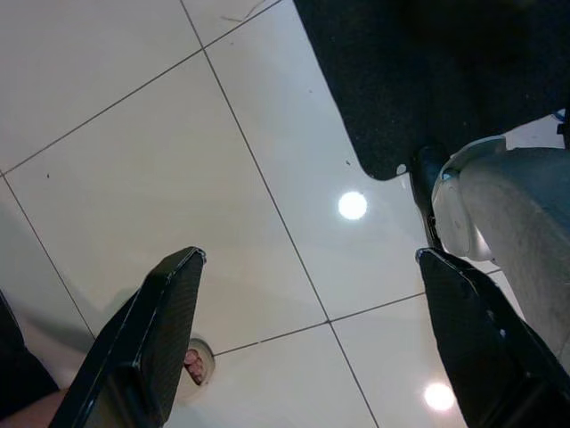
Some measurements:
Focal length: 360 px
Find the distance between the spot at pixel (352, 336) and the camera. About 664 mm from the camera.
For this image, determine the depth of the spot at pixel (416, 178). Looks like 587 mm.
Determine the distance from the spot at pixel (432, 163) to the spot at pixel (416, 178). Close to 36 mm.
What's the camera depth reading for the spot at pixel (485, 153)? 275 mm from the camera.
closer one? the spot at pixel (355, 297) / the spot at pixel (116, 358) The spot at pixel (116, 358) is the nearer one.
